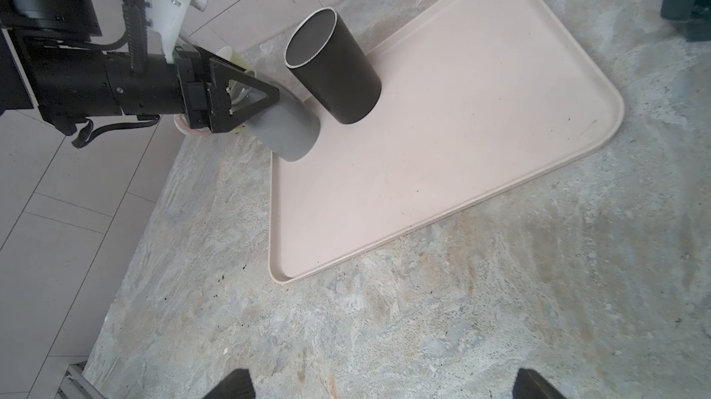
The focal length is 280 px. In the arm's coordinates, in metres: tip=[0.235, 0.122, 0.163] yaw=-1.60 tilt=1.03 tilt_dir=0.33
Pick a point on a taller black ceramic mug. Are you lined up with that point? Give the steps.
Taller black ceramic mug: at (326, 60)
Spot straight below the gripper: (481, 380)
Gap right in the image: about -0.097 m
Gap up in the image: about 0.292 m
Image right, in the arm's axes = (cos(yaw), sin(yaw)) = (cos(-1.60), sin(-1.60)) = (-0.029, -1.000)
Image up, in the arm's axes = (-sin(yaw), cos(yaw)) = (1.000, -0.029)
Move = gap right * image right + gap up * image up = -0.097 * (-0.029, -1.000) + 0.292 * (1.000, -0.029) = (0.295, 0.089) m
New position = tip + move = (0.235, 0.122) + (0.295, 0.089) = (0.530, 0.211) m
Distance to move = sqrt(0.295^2 + 0.089^2) = 0.308 m
Lined up (within 0.02 m)? 0.308 >= 0.02, so no
